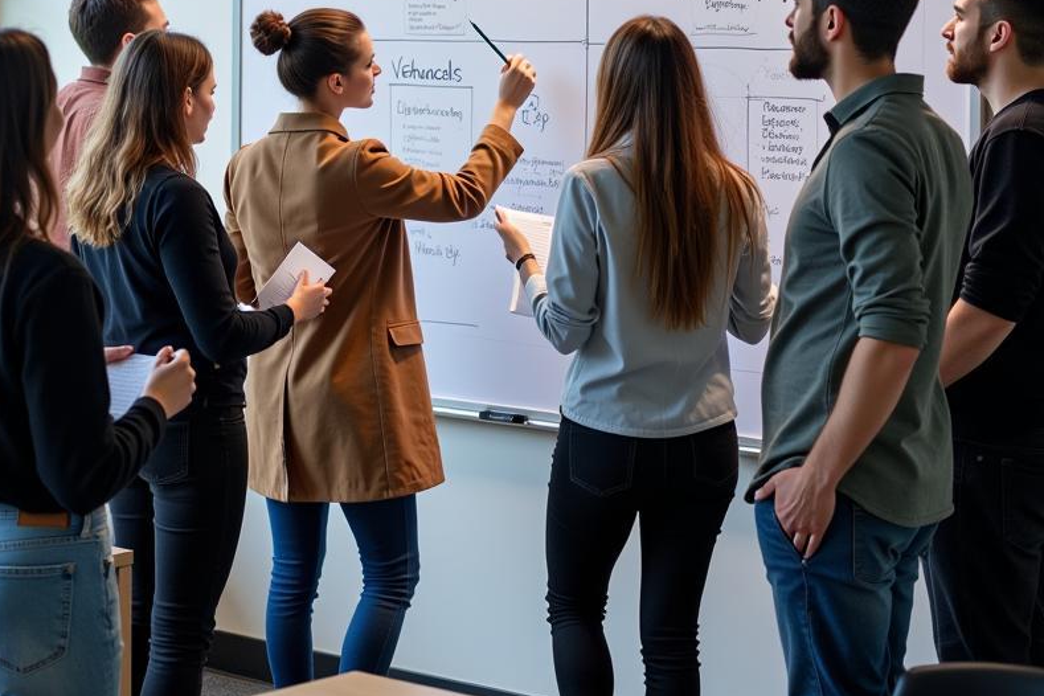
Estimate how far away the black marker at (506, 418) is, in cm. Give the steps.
Edges: (477, 414), (529, 421)
Physical size across the view ≈ 12.3 cm
Apparent size = √((529 - 477)² + (421 - 414)²) = 52 px
Focal length ≈ 1800 px
Depth = focal length × physical size / apparent size = 1800 × 12.3 / 52 = 425.8 cm
